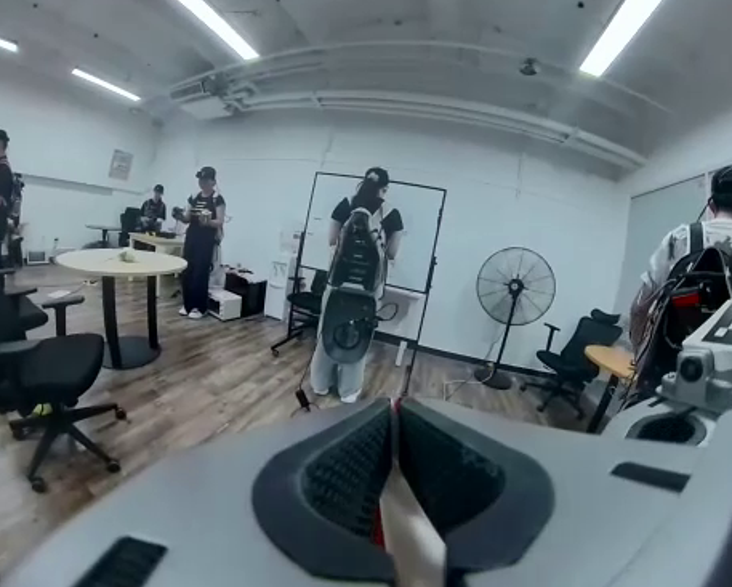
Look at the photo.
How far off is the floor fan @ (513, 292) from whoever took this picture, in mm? About 2135 mm from the camera.
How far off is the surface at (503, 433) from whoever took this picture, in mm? About 68 mm from the camera.
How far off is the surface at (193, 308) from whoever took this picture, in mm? About 2519 mm from the camera.
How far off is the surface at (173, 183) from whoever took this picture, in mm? About 3664 mm from the camera.
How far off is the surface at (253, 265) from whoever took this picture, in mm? About 3265 mm from the camera.
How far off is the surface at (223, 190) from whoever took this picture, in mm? About 3346 mm from the camera.
